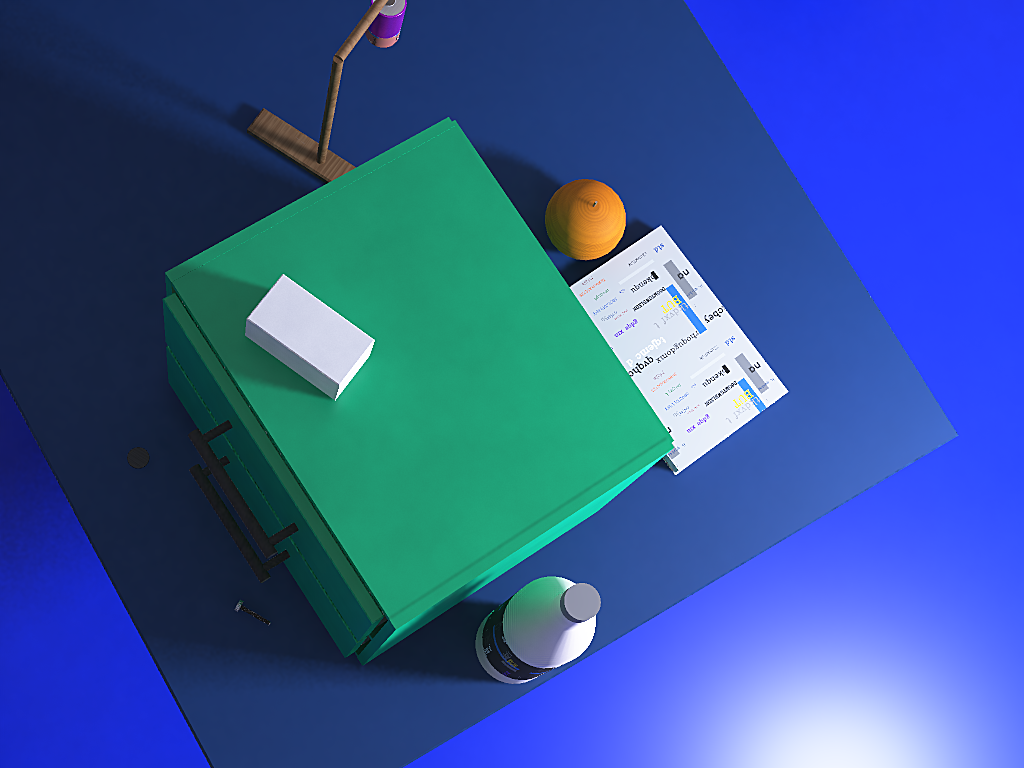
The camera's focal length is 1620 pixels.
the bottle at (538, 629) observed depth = 1.4 m
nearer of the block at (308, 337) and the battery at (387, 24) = the block
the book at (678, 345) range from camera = 1.7 m
